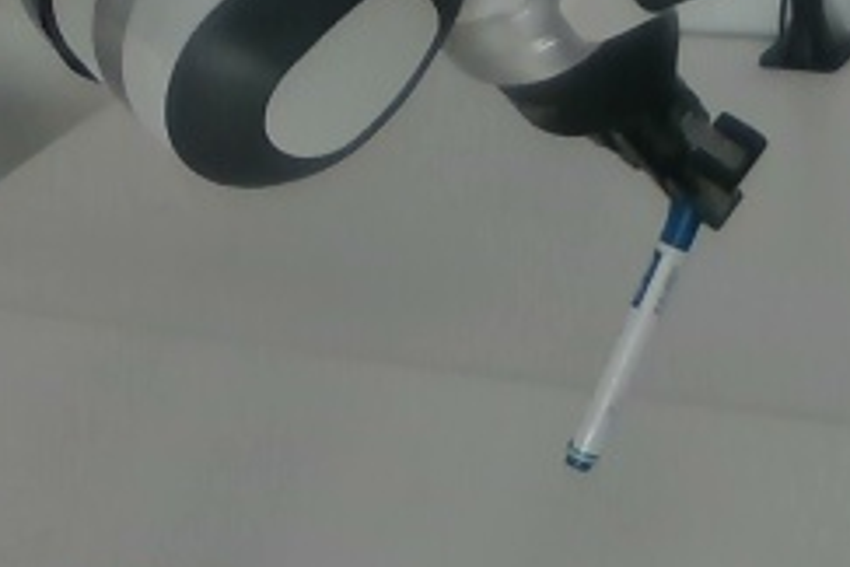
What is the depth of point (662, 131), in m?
0.840
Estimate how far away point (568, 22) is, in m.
0.760
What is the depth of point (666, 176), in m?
0.888
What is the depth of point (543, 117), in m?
0.825
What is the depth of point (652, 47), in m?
0.811
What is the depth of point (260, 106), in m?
0.680
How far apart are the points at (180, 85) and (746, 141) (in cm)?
25.8
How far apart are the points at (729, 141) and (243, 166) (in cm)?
22.6
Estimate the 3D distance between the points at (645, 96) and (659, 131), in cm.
2.2
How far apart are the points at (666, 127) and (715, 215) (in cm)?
10.7
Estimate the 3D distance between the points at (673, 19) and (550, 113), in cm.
6.1
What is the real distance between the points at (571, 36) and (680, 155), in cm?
13.3
